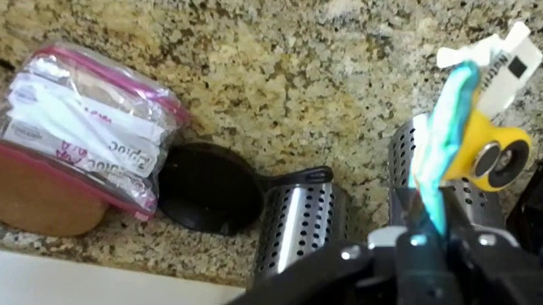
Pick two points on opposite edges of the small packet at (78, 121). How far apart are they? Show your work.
True size ≈ 14.3 cm
Edge pixels: (54, 176), (106, 58)
Size in the image = √((106 − 54)² + (176 − 58)²) = 129 px
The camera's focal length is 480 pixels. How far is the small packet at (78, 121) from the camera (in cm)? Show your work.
Depth = focal length × true size / size in the image = 480 × 14.3 / 129 = 53.2 cm
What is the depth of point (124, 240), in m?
0.666
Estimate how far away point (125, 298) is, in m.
0.627
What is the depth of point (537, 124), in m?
0.574
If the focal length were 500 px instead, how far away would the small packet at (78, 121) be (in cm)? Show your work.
Depth = focal length × true size / size in the image = 500 × 14.3 / 129 = 55.4 cm
